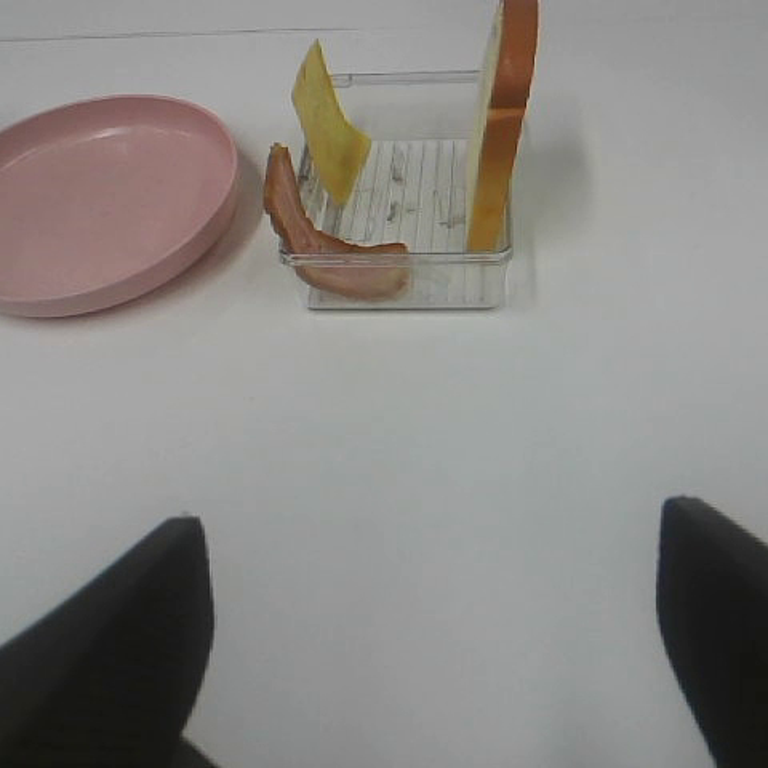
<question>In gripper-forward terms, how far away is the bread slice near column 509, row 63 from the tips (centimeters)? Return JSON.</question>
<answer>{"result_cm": 33.8}</answer>
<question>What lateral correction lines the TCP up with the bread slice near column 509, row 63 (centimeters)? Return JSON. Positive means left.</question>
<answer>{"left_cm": -5.2}</answer>
